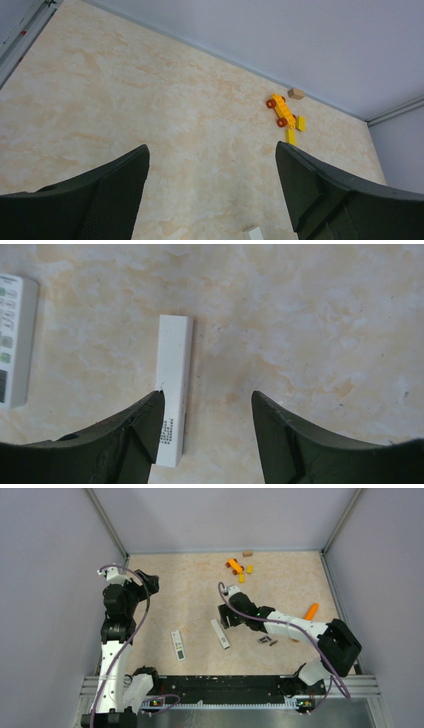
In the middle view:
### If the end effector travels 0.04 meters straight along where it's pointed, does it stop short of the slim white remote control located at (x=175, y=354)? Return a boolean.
True

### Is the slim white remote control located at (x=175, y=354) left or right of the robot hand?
Left

